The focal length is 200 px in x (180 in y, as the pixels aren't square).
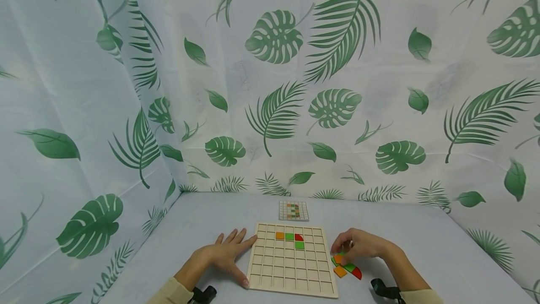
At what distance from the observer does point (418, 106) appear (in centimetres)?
57.6

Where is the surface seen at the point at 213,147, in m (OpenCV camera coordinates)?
(-0.171, -0.019, 0.723)

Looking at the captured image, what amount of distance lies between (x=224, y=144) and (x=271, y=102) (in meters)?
0.230

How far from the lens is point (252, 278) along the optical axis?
517 mm

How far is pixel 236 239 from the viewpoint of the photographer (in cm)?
61.5

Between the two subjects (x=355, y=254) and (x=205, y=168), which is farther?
(x=205, y=168)

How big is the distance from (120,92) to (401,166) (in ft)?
2.691

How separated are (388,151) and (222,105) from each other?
0.565 meters

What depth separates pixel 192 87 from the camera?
632mm

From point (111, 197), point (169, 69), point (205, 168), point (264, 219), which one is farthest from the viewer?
point (205, 168)

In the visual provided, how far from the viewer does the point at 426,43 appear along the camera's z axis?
499 mm

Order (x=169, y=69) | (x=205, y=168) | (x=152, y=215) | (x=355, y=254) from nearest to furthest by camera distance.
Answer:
(x=355, y=254)
(x=169, y=69)
(x=152, y=215)
(x=205, y=168)

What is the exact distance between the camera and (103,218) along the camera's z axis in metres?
0.426

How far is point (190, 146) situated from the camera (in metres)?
0.723

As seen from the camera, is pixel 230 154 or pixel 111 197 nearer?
pixel 111 197

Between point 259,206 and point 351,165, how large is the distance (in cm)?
37.3

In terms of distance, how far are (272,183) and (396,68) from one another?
22.38 inches

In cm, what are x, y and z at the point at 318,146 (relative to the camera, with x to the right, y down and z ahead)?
(19.0, -2.2, 68.2)

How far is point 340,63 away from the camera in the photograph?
1.782 feet

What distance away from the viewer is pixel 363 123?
0.622m

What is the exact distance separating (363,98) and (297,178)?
37.9cm

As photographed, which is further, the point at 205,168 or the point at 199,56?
the point at 205,168

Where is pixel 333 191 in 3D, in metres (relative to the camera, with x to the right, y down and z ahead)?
(0.278, 0.169, 0.792)
